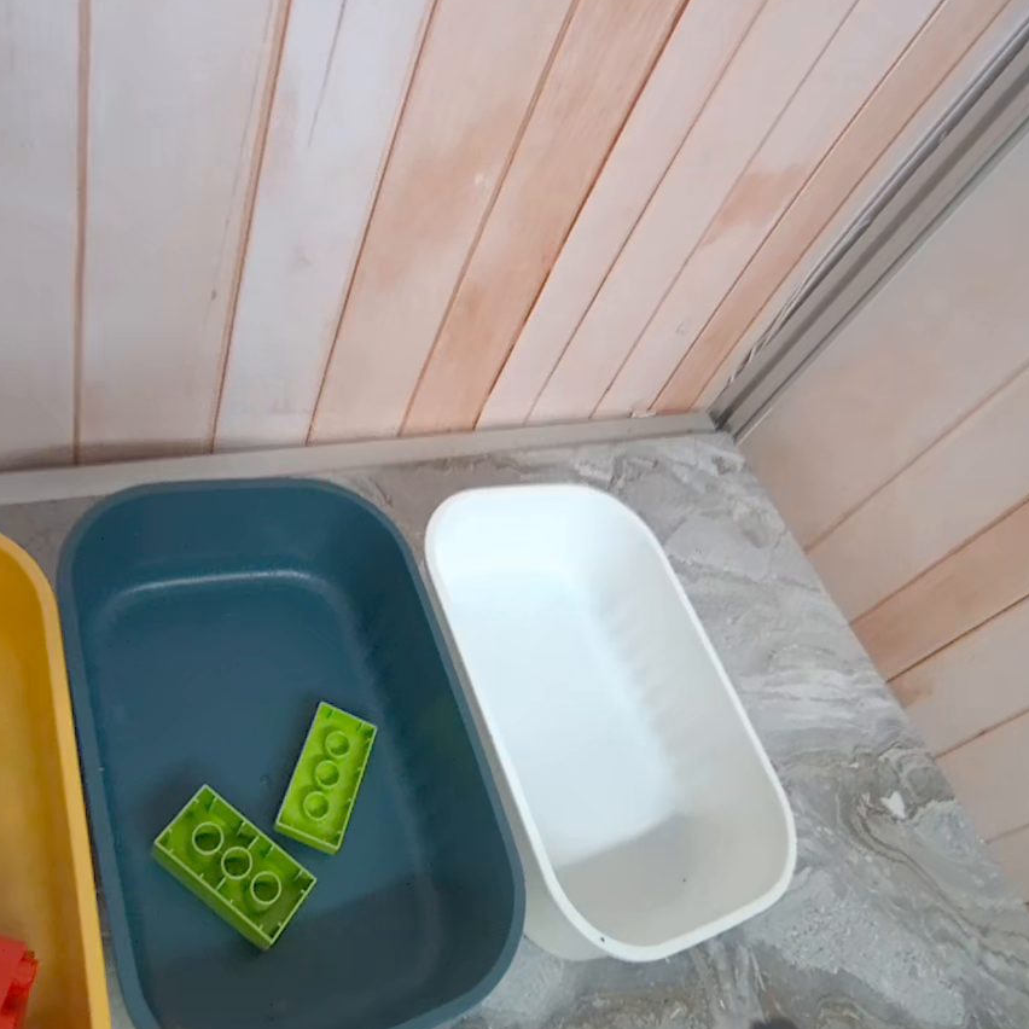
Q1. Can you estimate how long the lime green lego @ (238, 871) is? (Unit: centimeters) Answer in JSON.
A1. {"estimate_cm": 6.4}

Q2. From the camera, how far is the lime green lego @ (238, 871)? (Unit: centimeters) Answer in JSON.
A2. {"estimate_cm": 35.3}

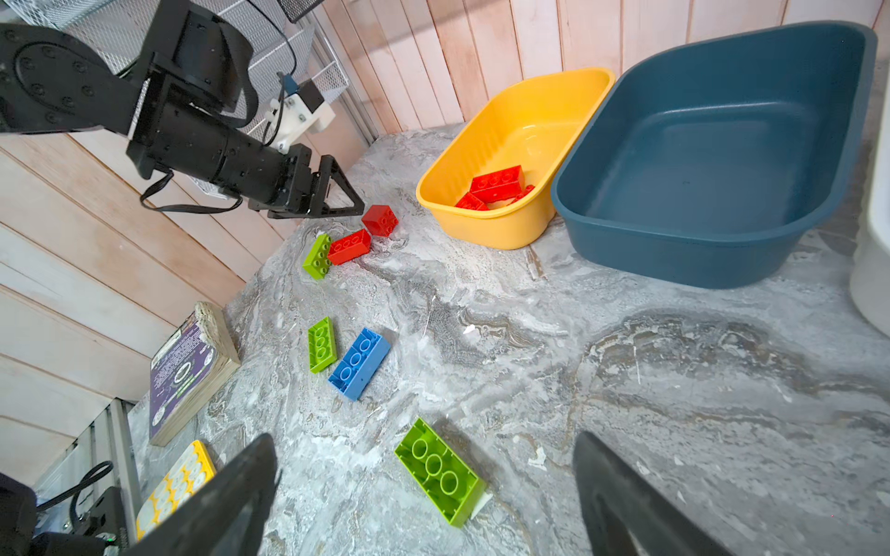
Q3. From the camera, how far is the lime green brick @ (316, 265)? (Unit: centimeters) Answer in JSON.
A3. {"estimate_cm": 48.9}

